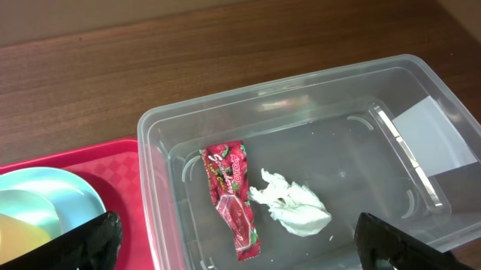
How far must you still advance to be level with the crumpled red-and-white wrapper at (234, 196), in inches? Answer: 6.1 in
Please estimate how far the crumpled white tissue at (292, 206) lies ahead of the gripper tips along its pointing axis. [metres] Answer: 0.136 m
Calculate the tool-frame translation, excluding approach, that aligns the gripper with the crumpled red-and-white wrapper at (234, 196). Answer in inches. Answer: 0.2 in left and 4.3 in down
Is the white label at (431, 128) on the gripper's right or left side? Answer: right
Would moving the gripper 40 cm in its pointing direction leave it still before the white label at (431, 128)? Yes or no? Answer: no
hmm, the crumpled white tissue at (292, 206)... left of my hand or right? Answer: right
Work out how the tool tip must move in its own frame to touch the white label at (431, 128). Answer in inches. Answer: 8.7 in right, 1.5 in down and 7.2 in forward
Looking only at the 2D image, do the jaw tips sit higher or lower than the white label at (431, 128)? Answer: lower
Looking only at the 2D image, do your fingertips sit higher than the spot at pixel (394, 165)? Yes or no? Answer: no
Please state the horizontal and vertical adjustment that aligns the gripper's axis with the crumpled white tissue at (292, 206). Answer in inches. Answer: 2.3 in right and 4.3 in down
